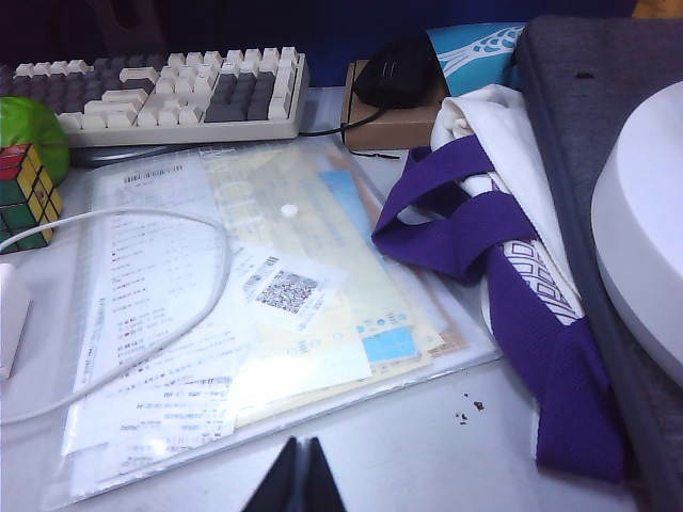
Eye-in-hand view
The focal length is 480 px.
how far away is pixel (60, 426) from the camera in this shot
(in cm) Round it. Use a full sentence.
Pixel (60, 426) is at a depth of 24cm.

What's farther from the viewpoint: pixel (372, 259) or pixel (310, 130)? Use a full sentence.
For pixel (372, 259) versus pixel (310, 130), the deeper object is pixel (310, 130).

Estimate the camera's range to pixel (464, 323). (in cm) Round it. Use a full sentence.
Measured from the camera, pixel (464, 323) is 27cm away.

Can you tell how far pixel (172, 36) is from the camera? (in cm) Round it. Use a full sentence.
From where the picture was taken, pixel (172, 36) is about 55cm away.

